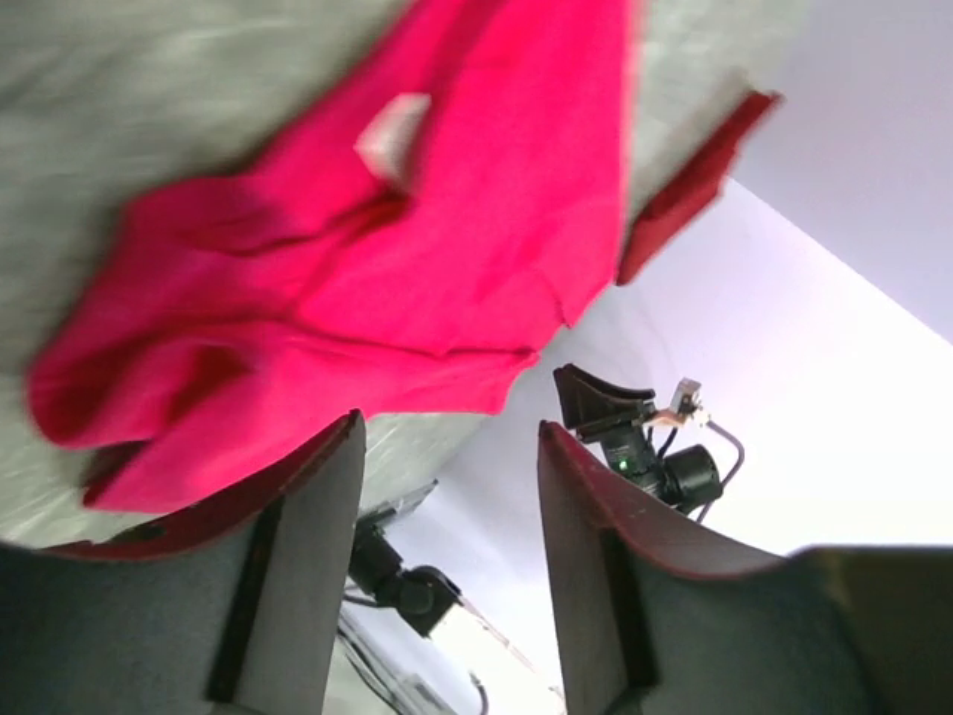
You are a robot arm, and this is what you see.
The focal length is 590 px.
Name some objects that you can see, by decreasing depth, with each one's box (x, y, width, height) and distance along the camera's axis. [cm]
- red cloth: [616, 92, 164, 193], 62.4 cm
- red cloth: [28, 0, 602, 512], 19.1 cm

